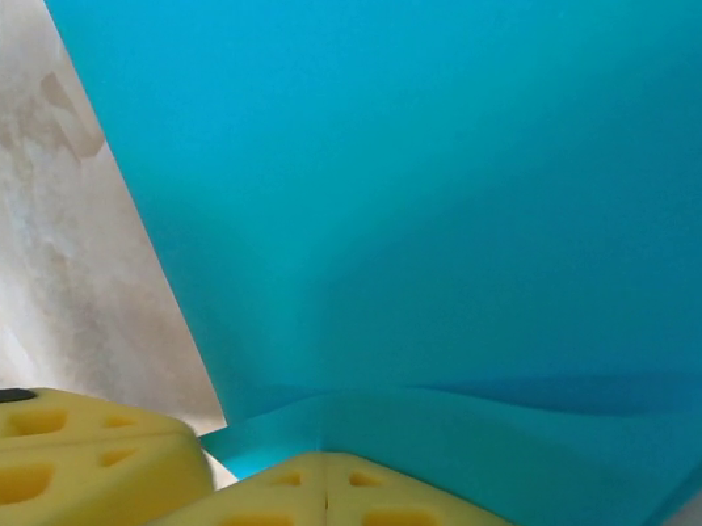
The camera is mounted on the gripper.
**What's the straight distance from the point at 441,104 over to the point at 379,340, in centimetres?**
3.3 centimetres

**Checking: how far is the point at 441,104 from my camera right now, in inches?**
2.4 inches

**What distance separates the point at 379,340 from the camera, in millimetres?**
74 millimetres

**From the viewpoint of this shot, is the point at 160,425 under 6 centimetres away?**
nope

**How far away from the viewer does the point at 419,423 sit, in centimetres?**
7.3 centimetres

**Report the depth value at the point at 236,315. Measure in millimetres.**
95 millimetres

